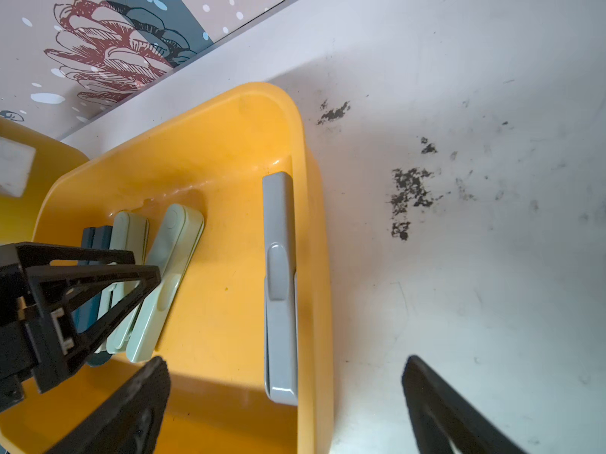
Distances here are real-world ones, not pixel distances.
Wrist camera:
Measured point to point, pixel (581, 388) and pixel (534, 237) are 2.7 in apart.
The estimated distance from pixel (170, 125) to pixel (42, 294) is 5.2 in.
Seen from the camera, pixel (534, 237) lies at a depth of 5.8 in.
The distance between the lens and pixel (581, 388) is 5.0 in.
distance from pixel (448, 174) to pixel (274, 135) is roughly 4.7 in
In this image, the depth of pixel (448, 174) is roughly 6.7 in.
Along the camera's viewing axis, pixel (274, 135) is 7.4 in out.
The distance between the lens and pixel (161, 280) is 8.2 in.
